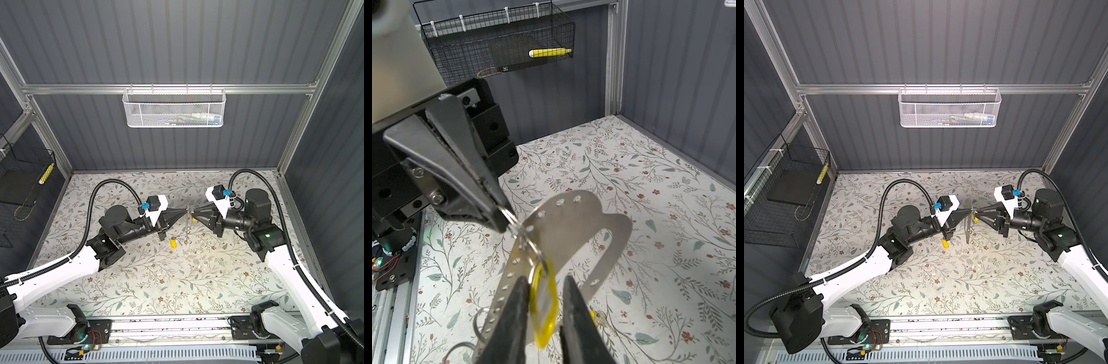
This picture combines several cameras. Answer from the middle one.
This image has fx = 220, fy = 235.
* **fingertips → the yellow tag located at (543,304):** 0.6 cm.
